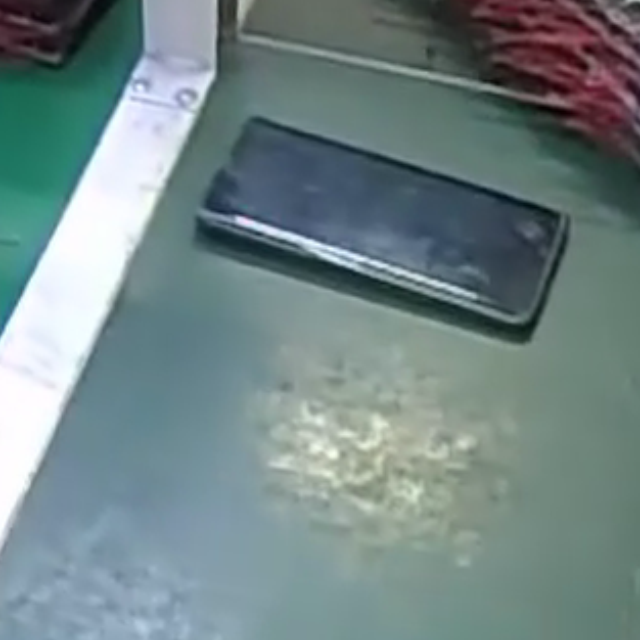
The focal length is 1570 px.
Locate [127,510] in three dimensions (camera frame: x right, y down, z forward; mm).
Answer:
(-81, 80, 656)

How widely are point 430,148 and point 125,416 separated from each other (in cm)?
20.9

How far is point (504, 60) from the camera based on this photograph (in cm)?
79.2

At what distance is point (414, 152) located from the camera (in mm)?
760

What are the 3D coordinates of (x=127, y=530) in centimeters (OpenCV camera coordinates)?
(-8.1, 8.9, 65.6)

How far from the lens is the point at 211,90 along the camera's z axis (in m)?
0.787

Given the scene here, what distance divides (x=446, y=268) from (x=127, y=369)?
152 mm

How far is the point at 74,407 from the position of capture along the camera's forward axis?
0.668 m

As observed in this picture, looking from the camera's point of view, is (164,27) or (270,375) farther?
(164,27)

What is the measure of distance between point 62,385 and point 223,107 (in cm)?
18.7

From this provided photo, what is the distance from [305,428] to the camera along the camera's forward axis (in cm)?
67.7

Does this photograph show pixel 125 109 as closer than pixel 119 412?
No

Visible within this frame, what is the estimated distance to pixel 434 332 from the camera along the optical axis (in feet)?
2.291

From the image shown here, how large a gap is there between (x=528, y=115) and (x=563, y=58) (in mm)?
37

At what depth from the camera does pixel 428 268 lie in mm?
716

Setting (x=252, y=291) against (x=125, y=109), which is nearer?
(x=252, y=291)

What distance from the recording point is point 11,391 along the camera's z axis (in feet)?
2.192

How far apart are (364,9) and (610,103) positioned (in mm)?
145

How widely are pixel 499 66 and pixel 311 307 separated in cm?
18.2

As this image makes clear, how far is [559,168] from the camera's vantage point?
2.521 feet

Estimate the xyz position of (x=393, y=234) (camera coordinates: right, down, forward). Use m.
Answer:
(0.033, -0.039, 0.722)
